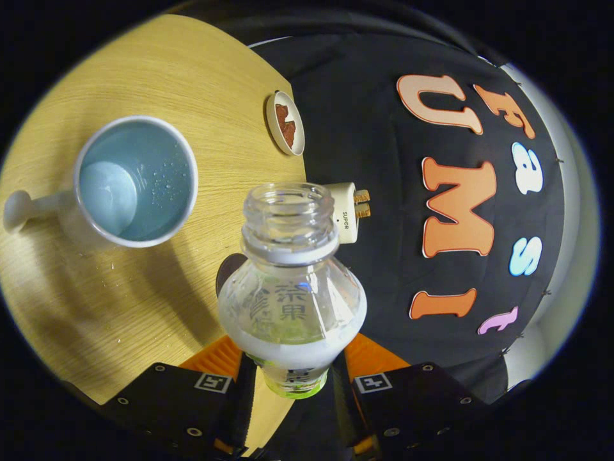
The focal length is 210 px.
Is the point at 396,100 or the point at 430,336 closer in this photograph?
the point at 396,100

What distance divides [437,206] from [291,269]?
647mm

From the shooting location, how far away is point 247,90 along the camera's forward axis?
0.332 meters

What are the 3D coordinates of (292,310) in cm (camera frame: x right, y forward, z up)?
(-0.5, 7.3, -3.4)

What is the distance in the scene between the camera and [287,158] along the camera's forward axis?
53.3 centimetres

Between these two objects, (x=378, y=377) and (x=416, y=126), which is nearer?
(x=378, y=377)

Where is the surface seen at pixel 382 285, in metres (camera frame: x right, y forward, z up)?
(0.265, 0.678, -0.219)

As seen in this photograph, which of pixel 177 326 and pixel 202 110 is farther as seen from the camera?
pixel 202 110

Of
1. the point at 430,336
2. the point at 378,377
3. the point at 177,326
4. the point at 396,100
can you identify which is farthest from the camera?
the point at 430,336

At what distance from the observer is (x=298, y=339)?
70 mm

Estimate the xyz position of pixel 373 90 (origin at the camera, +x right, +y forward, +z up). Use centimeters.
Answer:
(23.2, 52.7, 54.2)

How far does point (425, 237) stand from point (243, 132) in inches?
23.75

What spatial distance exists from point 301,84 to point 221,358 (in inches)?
34.22

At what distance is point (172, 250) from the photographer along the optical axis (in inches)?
7.84

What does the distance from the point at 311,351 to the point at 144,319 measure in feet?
0.622

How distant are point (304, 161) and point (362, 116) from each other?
0.267m

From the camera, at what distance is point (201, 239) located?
25.2 cm

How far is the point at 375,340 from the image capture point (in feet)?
2.427

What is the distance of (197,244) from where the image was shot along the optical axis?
0.801ft

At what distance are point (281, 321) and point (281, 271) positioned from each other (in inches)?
0.89

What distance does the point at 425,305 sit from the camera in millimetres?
641

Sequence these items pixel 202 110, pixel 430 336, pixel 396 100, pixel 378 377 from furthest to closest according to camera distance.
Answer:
pixel 430 336
pixel 396 100
pixel 202 110
pixel 378 377

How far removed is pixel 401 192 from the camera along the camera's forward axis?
591 millimetres
